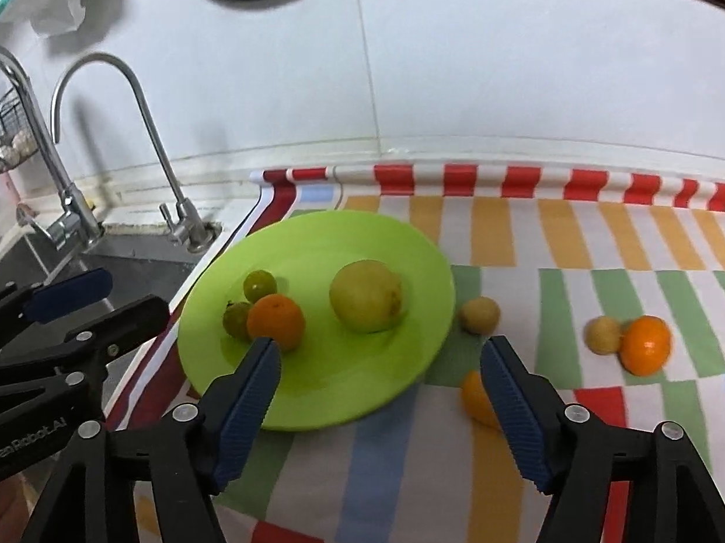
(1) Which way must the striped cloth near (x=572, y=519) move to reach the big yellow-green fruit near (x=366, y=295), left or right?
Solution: left
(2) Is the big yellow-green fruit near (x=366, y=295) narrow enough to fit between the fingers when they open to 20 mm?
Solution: no
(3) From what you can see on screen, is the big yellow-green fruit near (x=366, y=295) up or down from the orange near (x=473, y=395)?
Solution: up
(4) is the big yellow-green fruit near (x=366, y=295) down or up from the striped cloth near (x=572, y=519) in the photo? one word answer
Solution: up
